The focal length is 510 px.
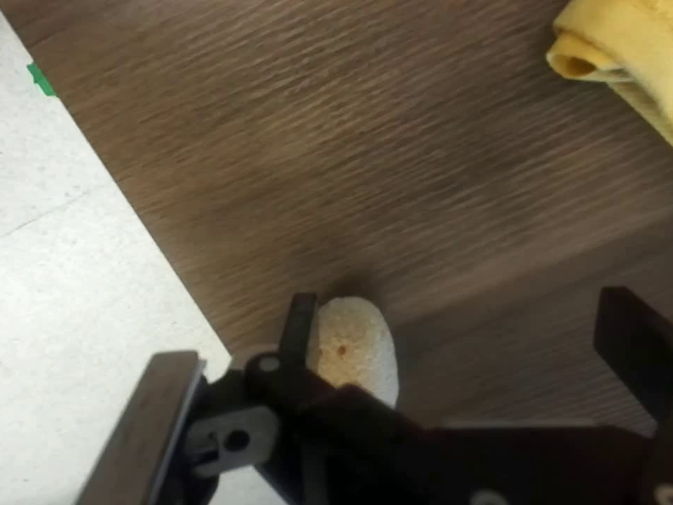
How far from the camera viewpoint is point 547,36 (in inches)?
6.49

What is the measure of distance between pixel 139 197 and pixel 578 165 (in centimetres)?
16.0

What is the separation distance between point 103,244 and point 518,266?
86.4cm

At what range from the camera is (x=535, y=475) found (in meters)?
0.08

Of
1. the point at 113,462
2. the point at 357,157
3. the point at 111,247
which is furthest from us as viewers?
the point at 111,247

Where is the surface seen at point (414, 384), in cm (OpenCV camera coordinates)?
(3.3, 5.6, 21.7)

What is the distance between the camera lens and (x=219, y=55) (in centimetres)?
17.4

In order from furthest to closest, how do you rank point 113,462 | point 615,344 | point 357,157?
point 357,157 > point 615,344 > point 113,462

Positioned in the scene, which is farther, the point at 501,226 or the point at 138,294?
the point at 138,294

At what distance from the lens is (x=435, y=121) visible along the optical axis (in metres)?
0.18

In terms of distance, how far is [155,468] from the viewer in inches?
3.33

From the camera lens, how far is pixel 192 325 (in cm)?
97.8

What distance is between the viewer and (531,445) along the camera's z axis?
88 millimetres

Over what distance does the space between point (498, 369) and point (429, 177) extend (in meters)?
0.09

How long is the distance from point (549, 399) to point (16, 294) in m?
1.00

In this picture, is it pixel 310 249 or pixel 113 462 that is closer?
pixel 113 462

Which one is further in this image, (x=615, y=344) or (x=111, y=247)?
(x=111, y=247)

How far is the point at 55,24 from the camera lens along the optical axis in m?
0.17

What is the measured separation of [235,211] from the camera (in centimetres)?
19.4

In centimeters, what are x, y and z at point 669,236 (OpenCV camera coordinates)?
(12.5, -0.6, 18.5)

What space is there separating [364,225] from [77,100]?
0.353ft

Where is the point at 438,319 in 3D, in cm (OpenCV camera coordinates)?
(4.1, 2.7, 20.5)

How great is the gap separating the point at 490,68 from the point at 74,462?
1242 mm
